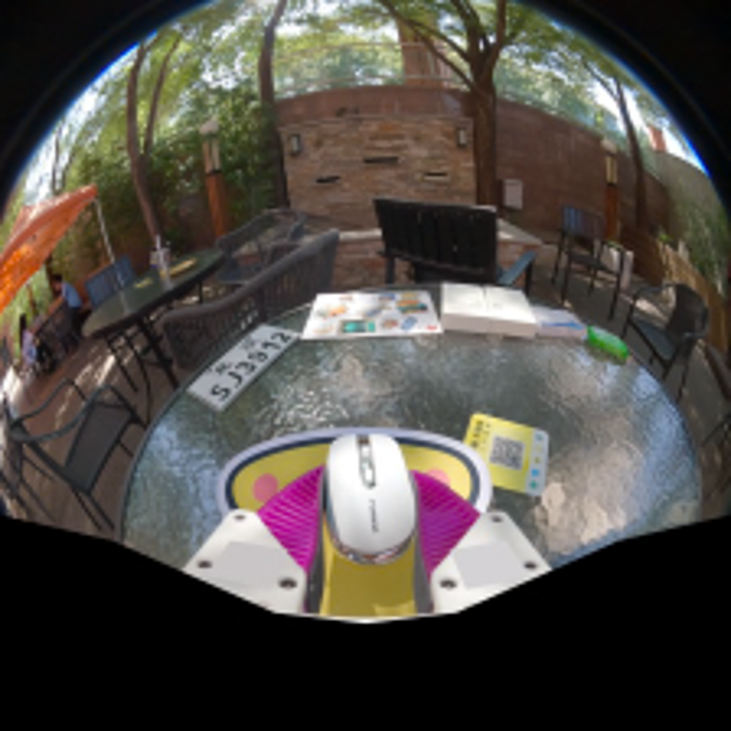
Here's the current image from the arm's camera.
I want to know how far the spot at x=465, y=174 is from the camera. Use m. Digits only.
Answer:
3.11
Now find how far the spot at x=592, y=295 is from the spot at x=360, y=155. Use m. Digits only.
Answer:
3.29
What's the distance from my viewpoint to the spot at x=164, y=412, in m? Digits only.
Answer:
0.31
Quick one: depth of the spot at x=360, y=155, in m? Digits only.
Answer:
3.05
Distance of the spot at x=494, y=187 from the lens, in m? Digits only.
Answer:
3.12
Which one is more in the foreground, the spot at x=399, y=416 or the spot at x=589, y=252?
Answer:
spot at x=399, y=416
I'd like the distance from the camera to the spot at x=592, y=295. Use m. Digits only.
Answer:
2.13
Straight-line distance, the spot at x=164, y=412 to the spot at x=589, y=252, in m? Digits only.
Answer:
4.32
